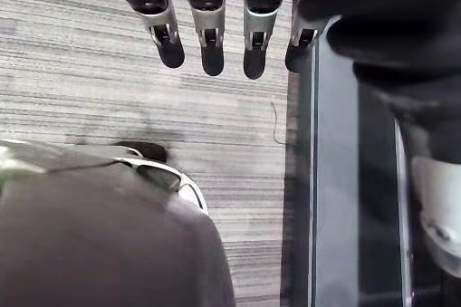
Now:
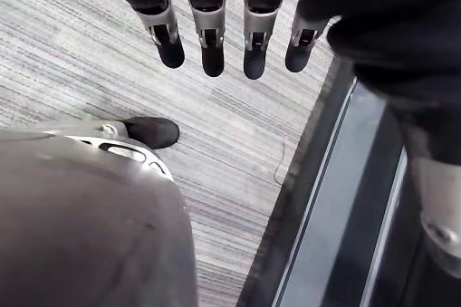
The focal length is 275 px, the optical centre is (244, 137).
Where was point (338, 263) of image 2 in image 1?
[363, 199]
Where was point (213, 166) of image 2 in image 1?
[210, 150]
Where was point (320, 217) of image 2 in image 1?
[328, 161]
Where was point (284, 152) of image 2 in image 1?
[276, 111]
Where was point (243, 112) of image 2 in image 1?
[219, 88]
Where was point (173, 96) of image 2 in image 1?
[145, 98]
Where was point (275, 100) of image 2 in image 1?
hidden
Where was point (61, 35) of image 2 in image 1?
[16, 80]
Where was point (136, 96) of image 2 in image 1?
[109, 111]
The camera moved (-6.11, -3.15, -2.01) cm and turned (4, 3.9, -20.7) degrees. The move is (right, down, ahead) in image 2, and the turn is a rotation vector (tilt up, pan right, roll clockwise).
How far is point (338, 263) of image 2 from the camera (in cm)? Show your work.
Same point in image 1: (363, 199)
Lens distortion: small
With the camera's turn undone = (363, 199) rotated by (-4, -3.9, 20.7) degrees = (312, 252)
Shift in x = 312 - 338 = -26 px
Pixels from centre = 312 - 244 = 68 px
Depth = (focal length * move right - pixels from centre * move ahead) / shift = (275 * (-6.11) - 68 * (-2.01)) / (-26) = (-1680.25 - (-136.68)) / (-26) = -1543.57 / (-26) = 59.4 cm
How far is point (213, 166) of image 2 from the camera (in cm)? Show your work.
Same point in image 1: (210, 150)
Lens distortion: small
With the camera's turn undone = (210, 150) rotated by (-4, -3.9, 20.7) degrees = (185, 153)
Shift in x = 185 - 213 = -28 px
Pixels from centre = 185 - 244 = -59 px
Depth = (focal length * move right - pixels from centre * move ahead) / shift = (275 * (-6.11) - (-59) * (-2.01)) / (-28) = (-1680.25 - 118.59) / (-28) = -1798.84 / (-28) = 64.2 cm
